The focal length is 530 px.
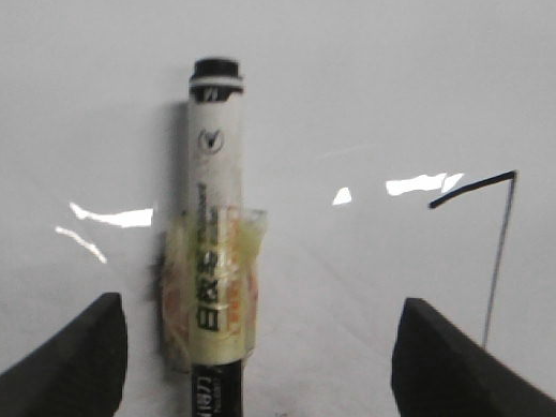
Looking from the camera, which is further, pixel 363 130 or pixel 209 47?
pixel 363 130

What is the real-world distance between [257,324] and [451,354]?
0.082m

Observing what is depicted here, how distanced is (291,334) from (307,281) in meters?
0.018

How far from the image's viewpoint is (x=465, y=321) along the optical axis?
20.1cm

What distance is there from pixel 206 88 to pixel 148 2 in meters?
0.033

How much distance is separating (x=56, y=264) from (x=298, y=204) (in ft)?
0.238

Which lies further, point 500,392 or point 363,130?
point 363,130

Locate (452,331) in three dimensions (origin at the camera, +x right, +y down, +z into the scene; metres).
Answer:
(0.032, 0.023, 0.101)

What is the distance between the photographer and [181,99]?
149mm

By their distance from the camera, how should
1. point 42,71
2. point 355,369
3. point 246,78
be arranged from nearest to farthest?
point 42,71 < point 246,78 < point 355,369

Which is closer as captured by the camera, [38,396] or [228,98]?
[38,396]

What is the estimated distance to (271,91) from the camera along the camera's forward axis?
0.161m

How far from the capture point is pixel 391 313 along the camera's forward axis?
0.612 feet

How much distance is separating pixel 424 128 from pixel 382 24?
0.039 meters

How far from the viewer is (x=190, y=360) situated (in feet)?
0.471

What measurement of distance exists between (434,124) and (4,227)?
0.140 m

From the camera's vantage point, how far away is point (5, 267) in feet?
0.441

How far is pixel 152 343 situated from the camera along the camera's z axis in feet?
0.507

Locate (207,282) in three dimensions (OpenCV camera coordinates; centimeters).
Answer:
(-1.8, 1.9, 13.8)

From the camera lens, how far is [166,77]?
146 mm

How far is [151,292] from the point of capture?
0.153 m

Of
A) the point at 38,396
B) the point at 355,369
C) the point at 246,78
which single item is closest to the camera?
the point at 38,396

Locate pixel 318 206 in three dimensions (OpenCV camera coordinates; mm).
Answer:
(13, -1, 171)
